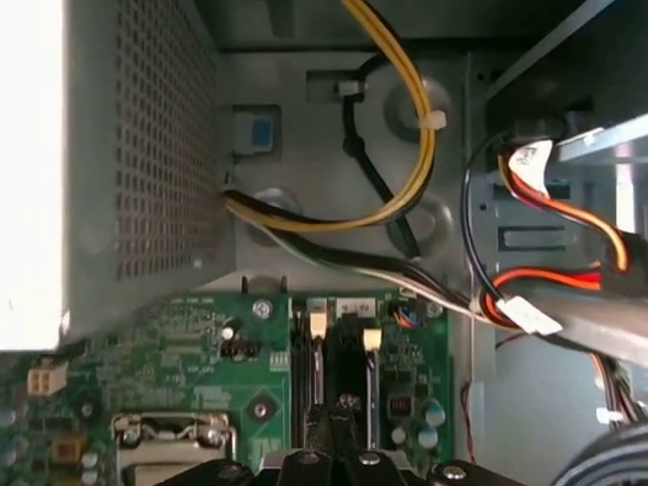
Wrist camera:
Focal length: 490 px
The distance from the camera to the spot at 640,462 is 6.0 inches.
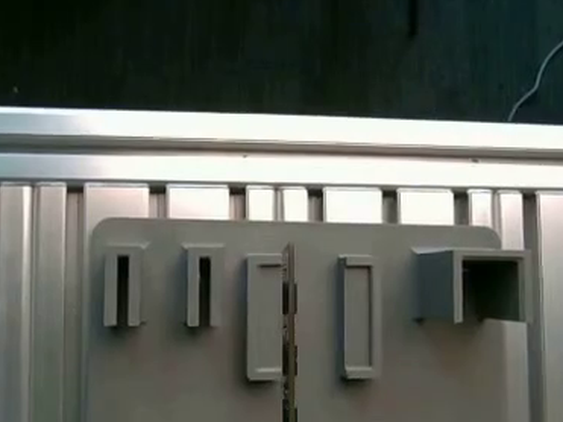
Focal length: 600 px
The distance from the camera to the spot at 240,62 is 45.4 inches.
